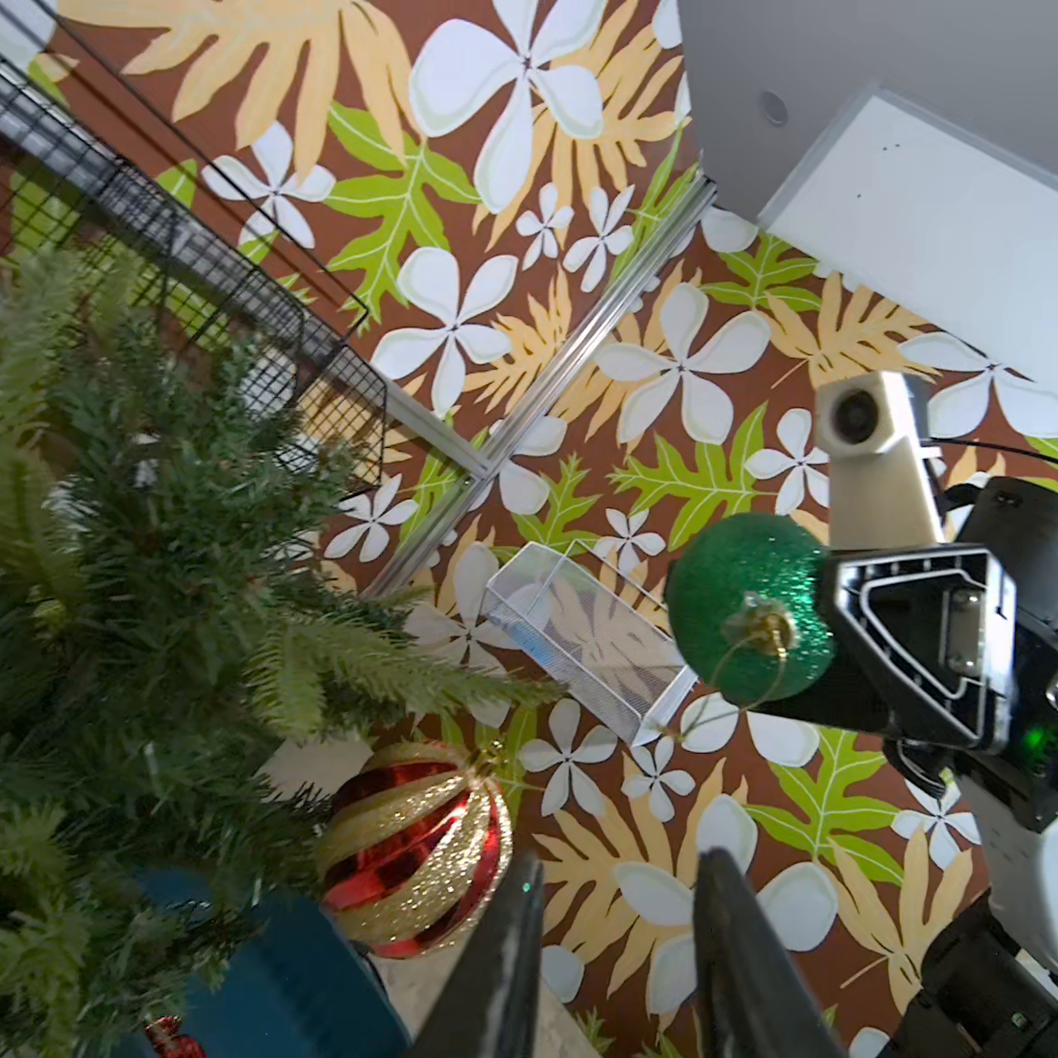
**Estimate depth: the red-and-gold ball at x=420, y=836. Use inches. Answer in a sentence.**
In this image, the depth of the red-and-gold ball at x=420, y=836 is roughly 8.9 inches.

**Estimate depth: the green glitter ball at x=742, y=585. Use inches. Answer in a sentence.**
In this image, the depth of the green glitter ball at x=742, y=585 is roughly 7.0 inches.

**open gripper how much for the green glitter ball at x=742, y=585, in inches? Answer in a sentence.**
A grasp on the green glitter ball at x=742, y=585 requires a jaw opening of about 1.7 inches.

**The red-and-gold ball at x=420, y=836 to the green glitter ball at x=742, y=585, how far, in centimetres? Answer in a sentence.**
The segment joining the red-and-gold ball at x=420, y=836 and the green glitter ball at x=742, y=585 has a length of 14.9 centimetres.

